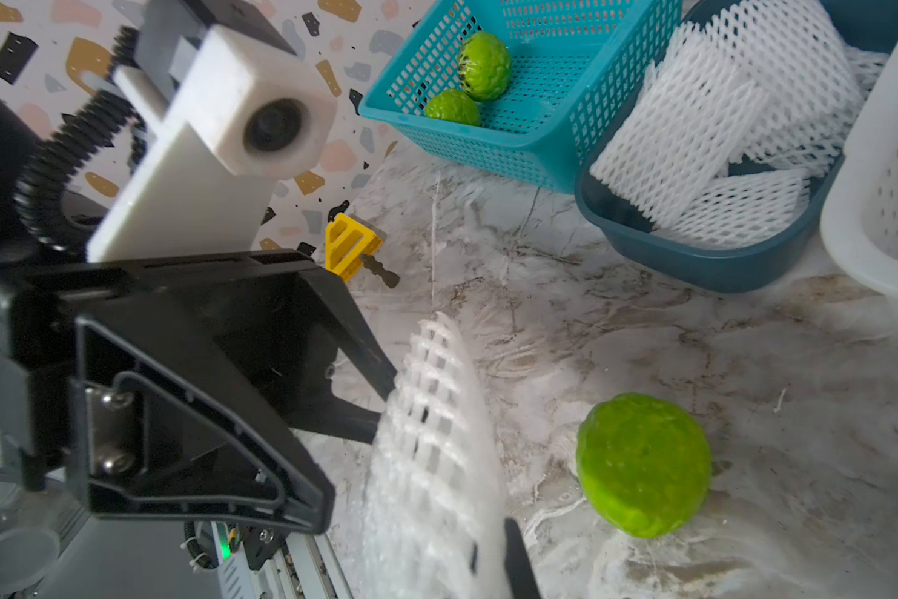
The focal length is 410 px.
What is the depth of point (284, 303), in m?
0.167
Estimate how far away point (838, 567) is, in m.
0.205
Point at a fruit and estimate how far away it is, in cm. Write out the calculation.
Position in the image: (642, 450)
Edges: (602, 516), (682, 409)
Size in the image = √((682 - 602)² + (516 - 409)²) = 134 px
Physical size ≈ 7.1 cm
Distance = focal length × physical size / size in the image = 410 × 7.1 / 134 = 21.7 cm
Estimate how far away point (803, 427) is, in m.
0.236
